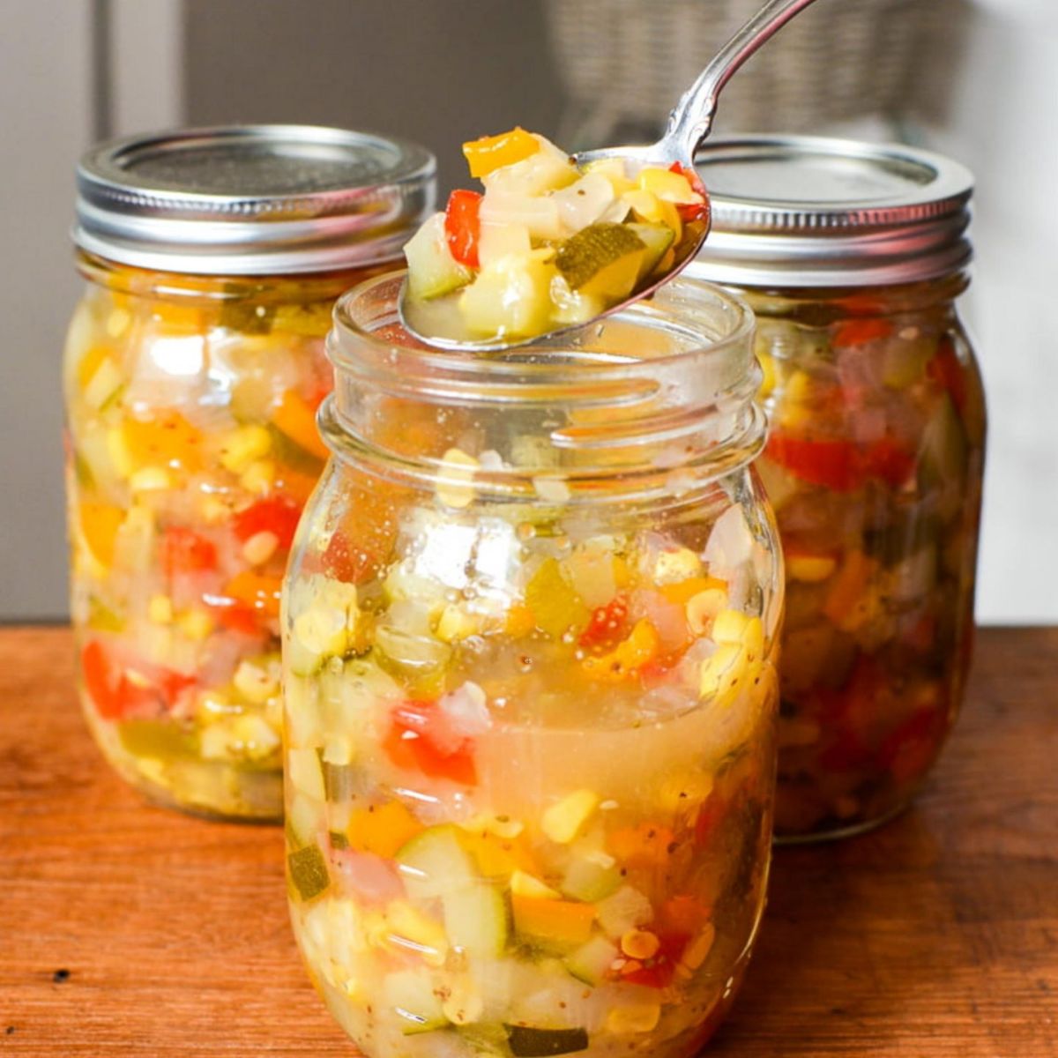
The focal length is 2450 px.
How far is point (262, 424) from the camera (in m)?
0.47
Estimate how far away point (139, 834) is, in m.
0.50
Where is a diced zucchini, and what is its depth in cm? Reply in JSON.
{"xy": [510, 297], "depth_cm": 39.5}
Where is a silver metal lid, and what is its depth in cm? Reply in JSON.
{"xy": [250, 197], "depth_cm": 46.4}
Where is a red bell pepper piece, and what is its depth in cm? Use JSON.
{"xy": [840, 460], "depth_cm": 46.7}
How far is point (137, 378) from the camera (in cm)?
47.9
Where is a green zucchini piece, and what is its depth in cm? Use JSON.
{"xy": [477, 920], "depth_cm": 40.2}
